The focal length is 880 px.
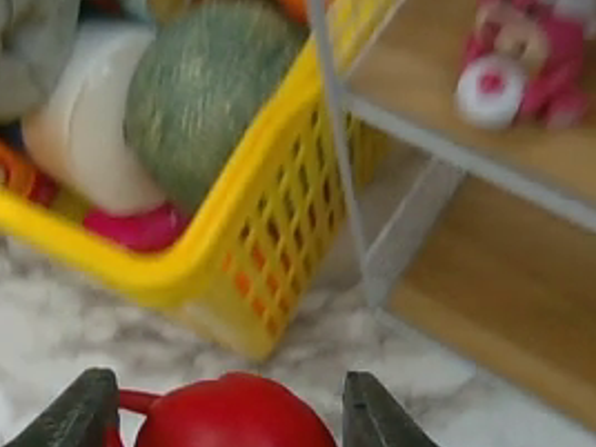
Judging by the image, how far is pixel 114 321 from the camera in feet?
1.89

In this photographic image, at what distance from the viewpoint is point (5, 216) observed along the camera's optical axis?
0.34 m

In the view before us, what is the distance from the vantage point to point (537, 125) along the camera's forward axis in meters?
0.31

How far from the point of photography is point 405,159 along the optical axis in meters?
0.59

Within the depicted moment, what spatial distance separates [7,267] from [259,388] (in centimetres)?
51.4

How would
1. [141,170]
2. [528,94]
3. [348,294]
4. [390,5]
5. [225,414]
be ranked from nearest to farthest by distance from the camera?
[225,414], [528,94], [390,5], [141,170], [348,294]

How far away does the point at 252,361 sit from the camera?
0.54m

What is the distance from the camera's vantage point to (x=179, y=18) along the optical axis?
463 mm

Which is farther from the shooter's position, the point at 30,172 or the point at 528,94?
the point at 30,172

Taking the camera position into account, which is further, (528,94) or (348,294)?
(348,294)

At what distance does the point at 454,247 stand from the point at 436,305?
0.130 feet

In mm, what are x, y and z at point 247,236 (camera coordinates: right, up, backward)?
(-23, -6, -389)

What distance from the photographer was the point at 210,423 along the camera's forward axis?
0.412 ft

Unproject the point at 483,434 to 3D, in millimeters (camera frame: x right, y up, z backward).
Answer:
(108, -124, -508)

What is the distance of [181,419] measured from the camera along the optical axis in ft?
0.42

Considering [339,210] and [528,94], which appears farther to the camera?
[339,210]

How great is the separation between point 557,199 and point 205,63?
0.20m

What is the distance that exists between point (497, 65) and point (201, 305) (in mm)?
172

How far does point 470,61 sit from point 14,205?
17.9 cm

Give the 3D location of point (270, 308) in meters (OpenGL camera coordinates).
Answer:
(-0.016, -0.047, -0.485)

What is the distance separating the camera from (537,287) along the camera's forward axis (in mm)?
526

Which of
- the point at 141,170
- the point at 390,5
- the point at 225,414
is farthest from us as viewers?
the point at 141,170

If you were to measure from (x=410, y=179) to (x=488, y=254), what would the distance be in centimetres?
7.7
